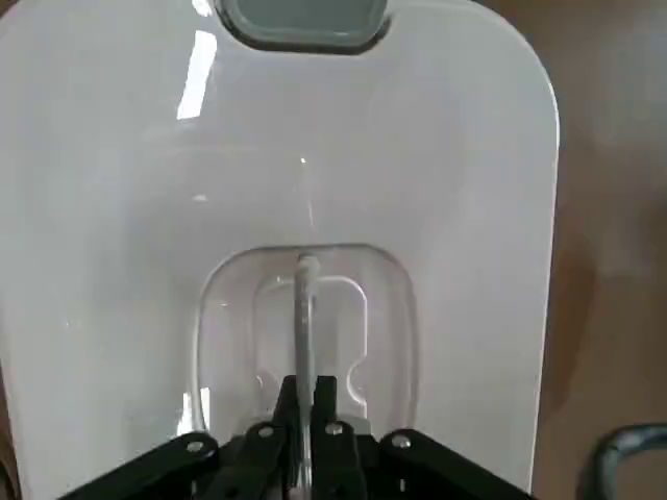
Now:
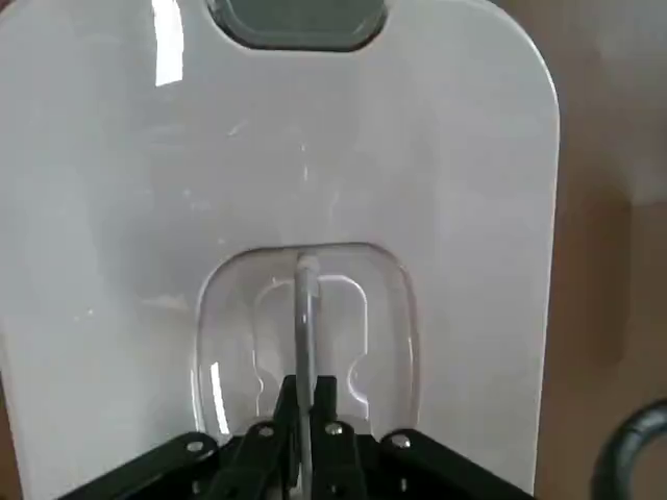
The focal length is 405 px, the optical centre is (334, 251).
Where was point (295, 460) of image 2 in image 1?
on the gripper
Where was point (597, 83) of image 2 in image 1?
[588, 162]
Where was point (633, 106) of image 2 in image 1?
[614, 187]
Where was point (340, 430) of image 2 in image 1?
on the gripper
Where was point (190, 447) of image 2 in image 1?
on the gripper
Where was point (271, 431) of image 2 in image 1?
on the gripper
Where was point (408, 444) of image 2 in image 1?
on the gripper
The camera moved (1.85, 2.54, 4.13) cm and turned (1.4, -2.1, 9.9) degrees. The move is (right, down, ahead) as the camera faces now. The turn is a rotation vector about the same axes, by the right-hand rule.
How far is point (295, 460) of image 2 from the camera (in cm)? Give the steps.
In image 1: it moves with the camera, so can't triangulate
Depth by eye ≈ 12.2 cm
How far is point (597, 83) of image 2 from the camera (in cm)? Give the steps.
In image 1: (588, 162)
Lens distortion: small
Without the rotation = (588, 162) rotated by (-1.4, 2.1, -9.9) degrees = (589, 126)
Disparity in y = 126 - 83 = 43 px
Pixels from centre = 126 - 251 = -125 px
Depth = (focal length × move down - pixels from centre × move ahead) / disparity = (405 × 2.54 - (-125) × 4.13) / 43 = (1028.7 - (-516.25)) / 43 = 1544.95 / 43 = 35.9 cm
